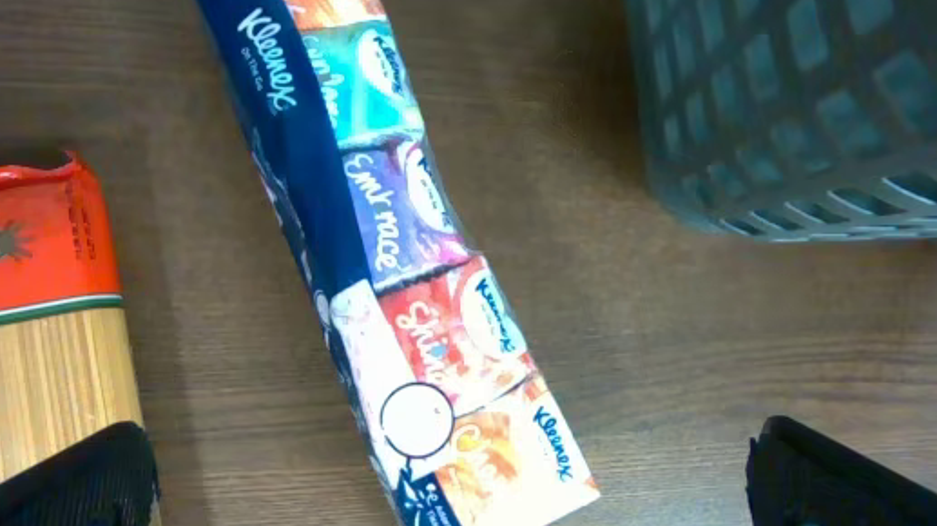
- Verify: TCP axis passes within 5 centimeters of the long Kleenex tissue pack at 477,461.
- Nope.
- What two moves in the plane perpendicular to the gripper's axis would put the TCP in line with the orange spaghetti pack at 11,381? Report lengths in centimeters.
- 16.9 centimeters to the left / 6.9 centimeters down.
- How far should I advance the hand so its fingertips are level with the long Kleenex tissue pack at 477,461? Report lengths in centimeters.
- 8.8 centimeters.
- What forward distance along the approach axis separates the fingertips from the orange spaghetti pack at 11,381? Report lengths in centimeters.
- 10.2 centimeters.
